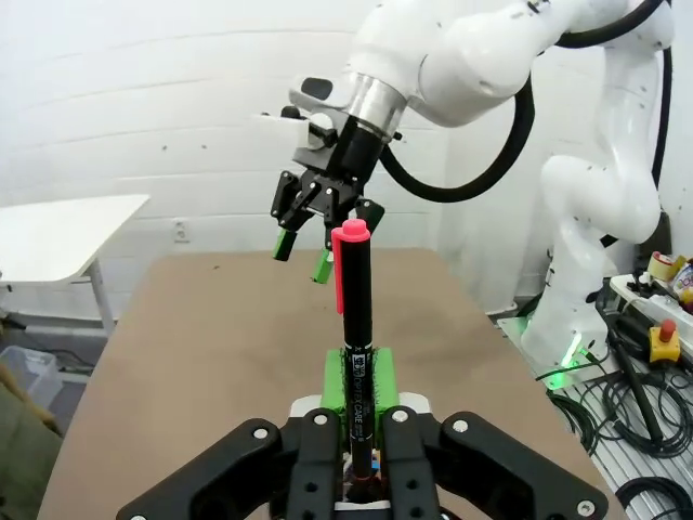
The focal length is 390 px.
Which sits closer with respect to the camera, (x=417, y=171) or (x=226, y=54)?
(x=226, y=54)

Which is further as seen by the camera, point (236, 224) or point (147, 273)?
point (236, 224)

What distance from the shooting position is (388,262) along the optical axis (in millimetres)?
761

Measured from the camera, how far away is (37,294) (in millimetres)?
1635

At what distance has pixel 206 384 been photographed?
0.439 meters

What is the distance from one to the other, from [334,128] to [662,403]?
795mm

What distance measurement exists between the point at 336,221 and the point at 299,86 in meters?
0.150

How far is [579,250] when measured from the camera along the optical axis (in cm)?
60.8

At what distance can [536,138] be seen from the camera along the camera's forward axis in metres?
1.641

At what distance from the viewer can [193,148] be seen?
56.97 inches

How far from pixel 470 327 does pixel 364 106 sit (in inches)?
14.51

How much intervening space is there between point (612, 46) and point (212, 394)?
80.0 centimetres

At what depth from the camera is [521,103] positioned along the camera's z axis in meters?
0.372

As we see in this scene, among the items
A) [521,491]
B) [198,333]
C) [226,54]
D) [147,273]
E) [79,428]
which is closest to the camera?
[521,491]

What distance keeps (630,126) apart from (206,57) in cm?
141.3

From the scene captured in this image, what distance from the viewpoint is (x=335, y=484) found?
8.2cm

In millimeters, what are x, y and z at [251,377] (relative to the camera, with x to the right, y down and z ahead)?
(-115, 137, 457)

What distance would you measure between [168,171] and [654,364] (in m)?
1.744

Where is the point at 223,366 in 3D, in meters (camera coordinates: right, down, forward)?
(-0.154, 0.128, 0.468)

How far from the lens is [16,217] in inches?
35.63

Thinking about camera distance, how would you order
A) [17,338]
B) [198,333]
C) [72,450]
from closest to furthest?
[72,450], [198,333], [17,338]

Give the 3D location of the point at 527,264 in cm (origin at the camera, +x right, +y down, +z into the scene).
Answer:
(96.1, -0.2, 192.4)

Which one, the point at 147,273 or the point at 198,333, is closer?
the point at 198,333
